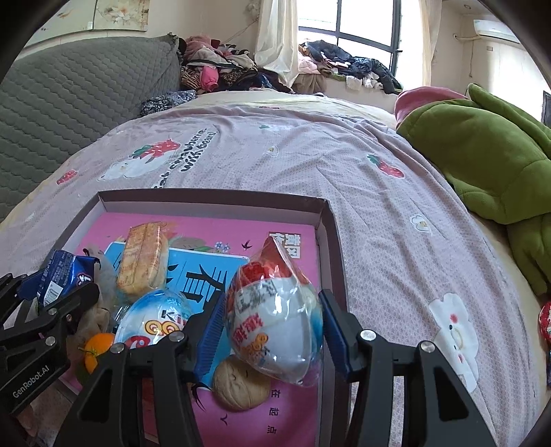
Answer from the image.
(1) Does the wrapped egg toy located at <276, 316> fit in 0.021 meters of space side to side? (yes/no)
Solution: No.
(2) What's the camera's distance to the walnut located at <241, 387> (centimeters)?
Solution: 9.0
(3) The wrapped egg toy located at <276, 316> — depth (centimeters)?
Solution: 8.7
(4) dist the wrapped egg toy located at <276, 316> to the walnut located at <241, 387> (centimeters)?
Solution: 4.8
